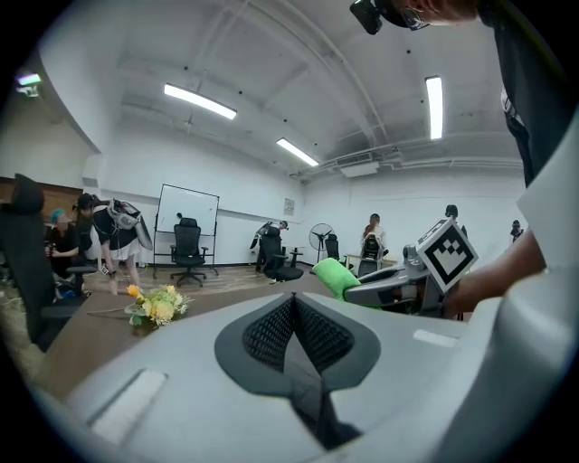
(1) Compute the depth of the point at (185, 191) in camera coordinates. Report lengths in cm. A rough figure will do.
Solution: It's 222 cm away.
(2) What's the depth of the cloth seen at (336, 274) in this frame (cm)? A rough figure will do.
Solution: I'd estimate 21 cm.
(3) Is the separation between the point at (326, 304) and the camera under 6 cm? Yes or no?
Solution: No.
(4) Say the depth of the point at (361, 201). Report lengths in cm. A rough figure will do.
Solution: It's roughly 342 cm from the lens.
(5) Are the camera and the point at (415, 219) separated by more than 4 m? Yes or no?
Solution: No.
